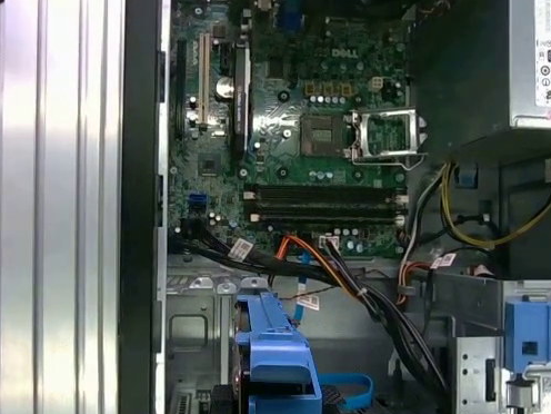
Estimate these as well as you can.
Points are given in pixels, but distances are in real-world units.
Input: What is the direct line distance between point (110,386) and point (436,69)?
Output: 42.8 centimetres
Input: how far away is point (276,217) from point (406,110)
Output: 16.3 centimetres
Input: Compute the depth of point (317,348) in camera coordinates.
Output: 44.5 centimetres
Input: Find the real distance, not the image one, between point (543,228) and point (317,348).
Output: 23.6 centimetres
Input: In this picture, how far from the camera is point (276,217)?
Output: 42.1 centimetres
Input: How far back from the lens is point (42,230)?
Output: 41.1 centimetres
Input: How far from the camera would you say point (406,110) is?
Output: 44.0 centimetres
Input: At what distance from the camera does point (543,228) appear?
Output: 40.6 centimetres
